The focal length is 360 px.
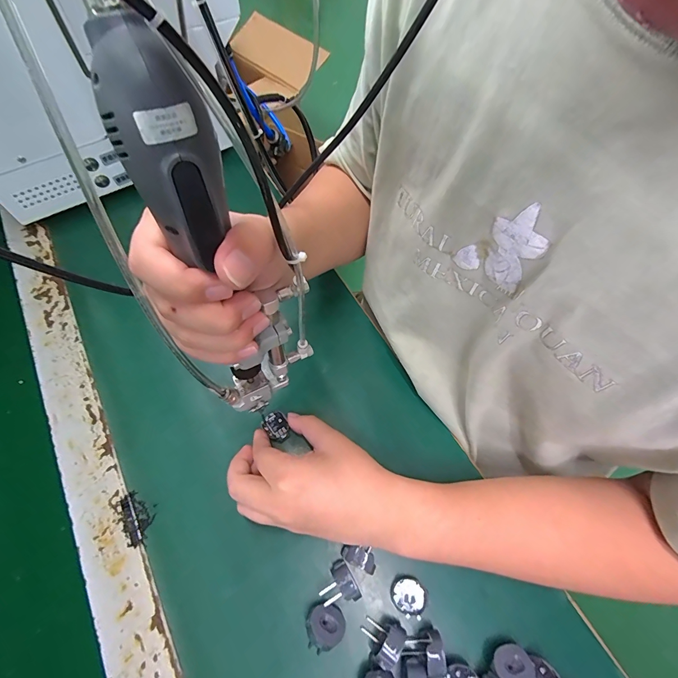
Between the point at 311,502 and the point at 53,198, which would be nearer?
the point at 311,502

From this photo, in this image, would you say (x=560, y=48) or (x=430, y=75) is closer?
(x=560, y=48)

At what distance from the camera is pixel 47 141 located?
15.55 inches

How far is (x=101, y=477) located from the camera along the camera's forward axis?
33.4 cm

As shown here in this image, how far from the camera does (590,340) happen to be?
8.16 inches

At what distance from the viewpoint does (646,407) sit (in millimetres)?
202

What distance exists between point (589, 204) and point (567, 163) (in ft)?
0.078

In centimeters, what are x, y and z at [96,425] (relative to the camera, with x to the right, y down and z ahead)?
(-24.2, 8.6, 35.4)

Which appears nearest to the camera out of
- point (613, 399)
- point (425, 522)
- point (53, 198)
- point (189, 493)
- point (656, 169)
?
point (656, 169)

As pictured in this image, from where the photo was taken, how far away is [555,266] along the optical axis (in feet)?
0.675

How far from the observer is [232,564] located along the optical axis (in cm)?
31.5

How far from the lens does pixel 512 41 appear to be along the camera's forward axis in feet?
0.599

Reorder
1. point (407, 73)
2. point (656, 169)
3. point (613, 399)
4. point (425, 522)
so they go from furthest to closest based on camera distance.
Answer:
1. point (425, 522)
2. point (407, 73)
3. point (613, 399)
4. point (656, 169)

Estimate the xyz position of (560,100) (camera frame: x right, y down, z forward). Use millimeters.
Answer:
(108, -116, 173)

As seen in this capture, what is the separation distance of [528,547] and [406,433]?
0.429 ft

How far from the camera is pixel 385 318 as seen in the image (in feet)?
1.197

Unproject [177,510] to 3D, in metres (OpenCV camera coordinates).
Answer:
(-0.149, 0.158, 0.327)

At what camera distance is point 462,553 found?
270 mm

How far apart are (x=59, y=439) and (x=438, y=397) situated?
374 millimetres

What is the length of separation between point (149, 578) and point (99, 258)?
0.385 metres

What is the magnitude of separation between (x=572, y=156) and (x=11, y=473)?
527mm

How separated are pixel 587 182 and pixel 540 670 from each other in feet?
1.144

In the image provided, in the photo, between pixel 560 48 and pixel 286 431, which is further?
pixel 286 431
